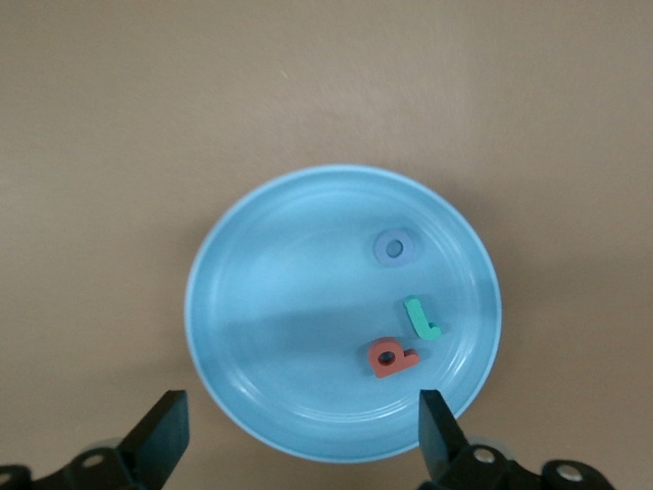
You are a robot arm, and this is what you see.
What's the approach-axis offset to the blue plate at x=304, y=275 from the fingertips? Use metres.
0.103 metres
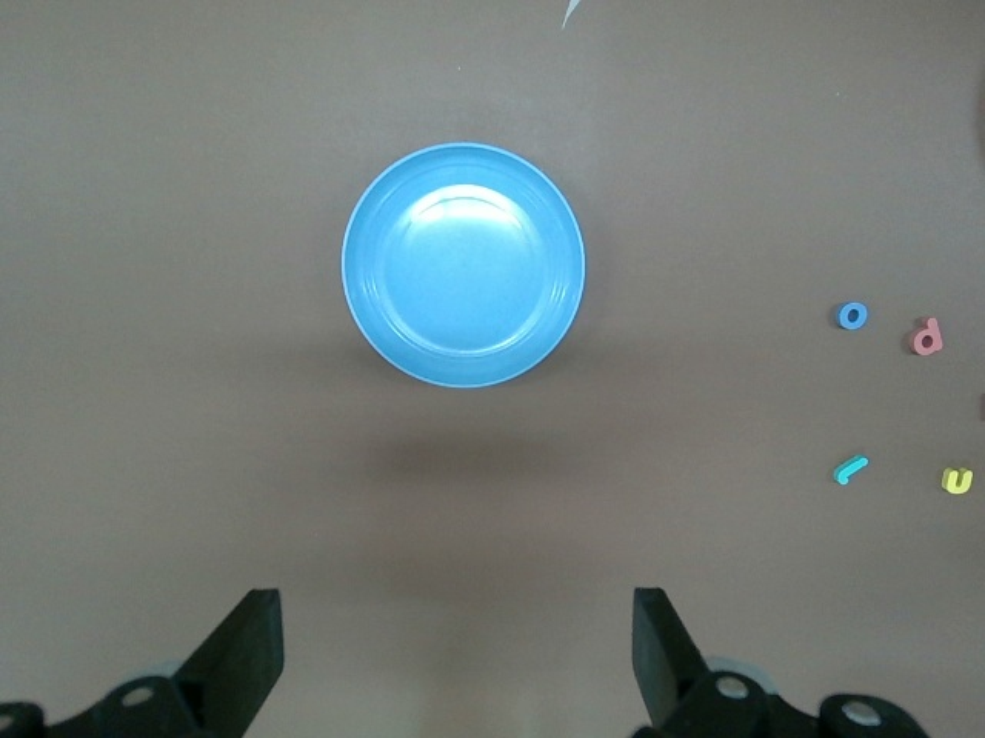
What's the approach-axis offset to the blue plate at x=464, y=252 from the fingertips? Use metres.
0.350 metres
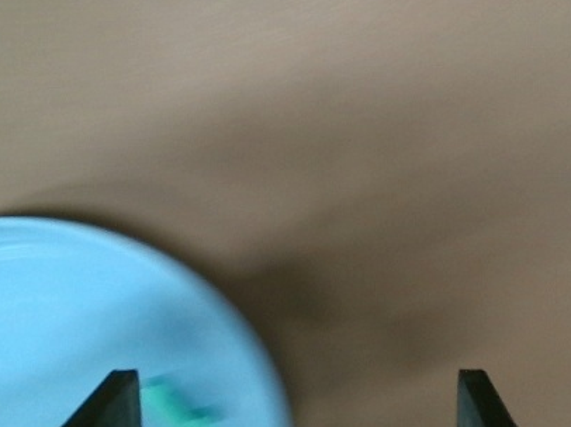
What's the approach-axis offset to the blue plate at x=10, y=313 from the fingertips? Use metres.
0.055 metres
